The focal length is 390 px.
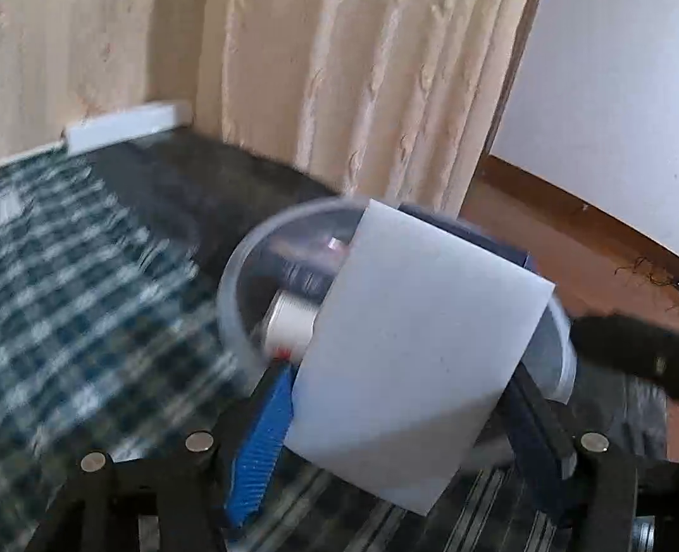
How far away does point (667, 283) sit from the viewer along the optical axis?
1.833 m

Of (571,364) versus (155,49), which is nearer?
(571,364)

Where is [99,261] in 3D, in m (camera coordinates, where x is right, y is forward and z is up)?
(-0.184, 0.255, 0.009)

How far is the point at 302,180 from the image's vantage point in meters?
0.384

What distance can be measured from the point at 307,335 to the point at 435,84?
1063 millimetres

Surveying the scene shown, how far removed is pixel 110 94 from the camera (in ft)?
1.335

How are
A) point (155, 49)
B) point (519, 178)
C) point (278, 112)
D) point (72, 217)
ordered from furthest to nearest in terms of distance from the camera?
1. point (519, 178)
2. point (278, 112)
3. point (155, 49)
4. point (72, 217)

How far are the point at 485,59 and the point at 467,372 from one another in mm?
1234

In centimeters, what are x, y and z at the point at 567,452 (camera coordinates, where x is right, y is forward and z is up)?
(4.6, 6.5, -3.8)

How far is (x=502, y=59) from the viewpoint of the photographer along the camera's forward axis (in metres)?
1.077

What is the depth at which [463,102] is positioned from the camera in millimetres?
1108

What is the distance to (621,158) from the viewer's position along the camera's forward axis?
6.031ft

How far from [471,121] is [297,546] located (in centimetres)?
133.1

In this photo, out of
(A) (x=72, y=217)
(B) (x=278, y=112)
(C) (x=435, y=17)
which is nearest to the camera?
(A) (x=72, y=217)

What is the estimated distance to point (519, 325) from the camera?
9.6cm

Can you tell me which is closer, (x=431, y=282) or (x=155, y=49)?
(x=431, y=282)

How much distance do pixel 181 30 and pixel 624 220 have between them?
2573 millimetres

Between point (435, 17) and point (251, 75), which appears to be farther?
point (435, 17)

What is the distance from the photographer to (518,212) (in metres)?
2.155

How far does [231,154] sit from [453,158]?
101.0cm

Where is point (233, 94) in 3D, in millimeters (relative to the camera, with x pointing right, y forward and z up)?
(-167, 525, 268)

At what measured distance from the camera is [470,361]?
9.9 cm

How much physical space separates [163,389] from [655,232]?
2722mm
